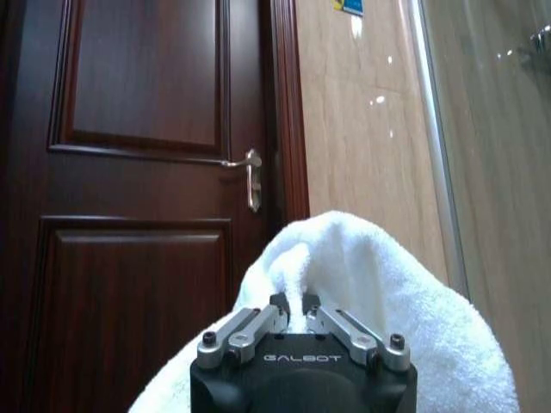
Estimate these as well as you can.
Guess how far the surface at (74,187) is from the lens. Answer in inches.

Approximately 27.5 in.

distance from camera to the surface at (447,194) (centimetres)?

Approximately 94.0 cm.

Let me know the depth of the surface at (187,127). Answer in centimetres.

Approximately 82.1 cm.

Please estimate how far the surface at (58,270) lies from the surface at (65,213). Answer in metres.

Approximately 0.103 m.

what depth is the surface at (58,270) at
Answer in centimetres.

Approximately 65.6 cm.

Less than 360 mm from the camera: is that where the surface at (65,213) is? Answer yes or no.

No.

